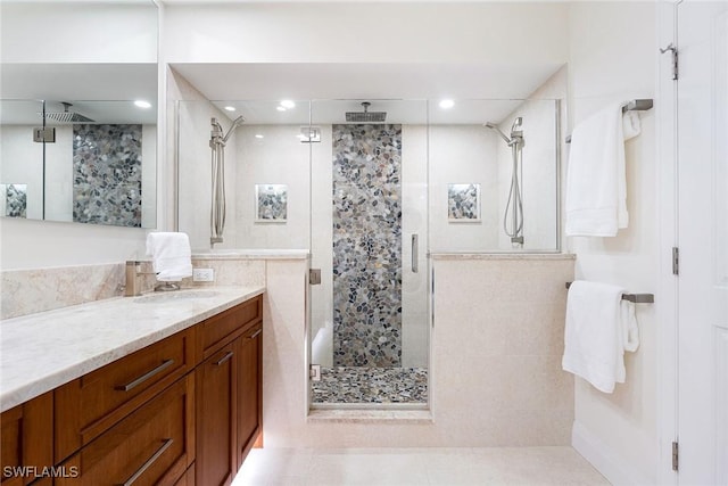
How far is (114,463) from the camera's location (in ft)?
2.81

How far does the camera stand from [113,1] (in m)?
1.76

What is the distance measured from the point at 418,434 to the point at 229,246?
163 cm

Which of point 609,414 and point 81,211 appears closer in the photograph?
point 81,211

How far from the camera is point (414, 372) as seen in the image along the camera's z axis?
2471 millimetres

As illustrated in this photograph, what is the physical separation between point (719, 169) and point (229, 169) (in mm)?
2405

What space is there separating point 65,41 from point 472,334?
7.84 ft

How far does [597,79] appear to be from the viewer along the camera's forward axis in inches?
73.9

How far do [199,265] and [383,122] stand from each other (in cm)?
154

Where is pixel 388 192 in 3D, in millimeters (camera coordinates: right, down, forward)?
(169, -346, 2471)

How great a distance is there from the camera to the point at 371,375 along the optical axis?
103 inches

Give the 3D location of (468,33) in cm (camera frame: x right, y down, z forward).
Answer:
(62, -124, 211)

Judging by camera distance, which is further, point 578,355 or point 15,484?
point 578,355

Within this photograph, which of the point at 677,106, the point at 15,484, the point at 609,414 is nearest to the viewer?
the point at 15,484

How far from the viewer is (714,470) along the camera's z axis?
4.11 ft

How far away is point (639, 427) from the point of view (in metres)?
1.60

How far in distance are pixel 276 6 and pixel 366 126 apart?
89 centimetres

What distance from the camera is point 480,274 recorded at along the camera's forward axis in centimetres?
210

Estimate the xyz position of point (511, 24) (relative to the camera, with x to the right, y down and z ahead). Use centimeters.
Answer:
(87, -129, 211)

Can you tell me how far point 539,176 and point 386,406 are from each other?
1.75m

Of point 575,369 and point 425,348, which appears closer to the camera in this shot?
point 575,369

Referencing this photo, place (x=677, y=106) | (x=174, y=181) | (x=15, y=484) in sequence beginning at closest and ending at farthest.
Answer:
(x=15, y=484) < (x=677, y=106) < (x=174, y=181)

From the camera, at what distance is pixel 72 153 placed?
4.75 ft
